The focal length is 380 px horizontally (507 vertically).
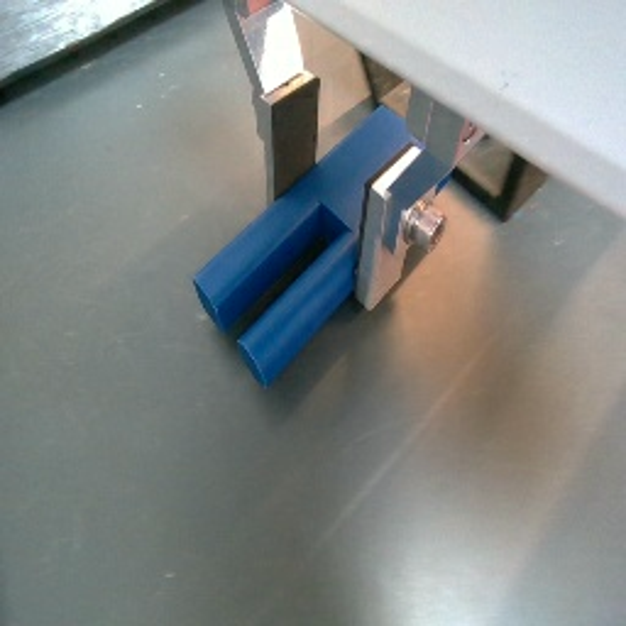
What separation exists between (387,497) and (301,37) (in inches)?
8.22

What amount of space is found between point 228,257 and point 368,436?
0.213 feet

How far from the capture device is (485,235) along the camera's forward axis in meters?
0.160

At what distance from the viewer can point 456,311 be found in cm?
14.4

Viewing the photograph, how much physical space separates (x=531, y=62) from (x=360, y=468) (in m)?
0.093

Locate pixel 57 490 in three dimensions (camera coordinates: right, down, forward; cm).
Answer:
(-8.1, 4.3, 12.3)

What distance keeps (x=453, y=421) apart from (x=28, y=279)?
176mm

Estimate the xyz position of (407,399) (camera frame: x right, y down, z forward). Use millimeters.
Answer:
(35, 22, 131)

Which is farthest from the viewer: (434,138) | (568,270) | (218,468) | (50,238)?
(50,238)

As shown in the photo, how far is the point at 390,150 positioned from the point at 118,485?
0.134m

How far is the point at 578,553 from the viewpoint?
0.108m

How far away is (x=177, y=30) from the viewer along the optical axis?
24.6 cm

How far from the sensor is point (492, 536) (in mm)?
111

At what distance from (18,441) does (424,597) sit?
0.451 ft

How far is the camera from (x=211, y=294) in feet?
0.417

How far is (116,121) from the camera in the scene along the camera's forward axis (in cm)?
20.7

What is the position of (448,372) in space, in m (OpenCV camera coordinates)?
(0.050, 0.015, 0.134)

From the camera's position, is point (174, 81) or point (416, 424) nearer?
point (416, 424)

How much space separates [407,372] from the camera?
0.135m

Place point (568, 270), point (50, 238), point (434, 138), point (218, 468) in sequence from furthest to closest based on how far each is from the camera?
point (50, 238), point (568, 270), point (218, 468), point (434, 138)

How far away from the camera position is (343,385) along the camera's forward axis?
134 millimetres

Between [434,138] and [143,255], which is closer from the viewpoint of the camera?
[434,138]

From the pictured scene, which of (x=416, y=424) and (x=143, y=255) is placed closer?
(x=416, y=424)
